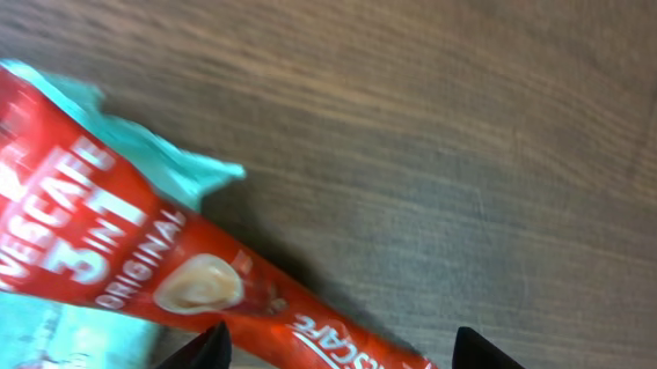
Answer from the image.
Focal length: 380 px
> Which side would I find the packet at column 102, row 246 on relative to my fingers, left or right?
Left
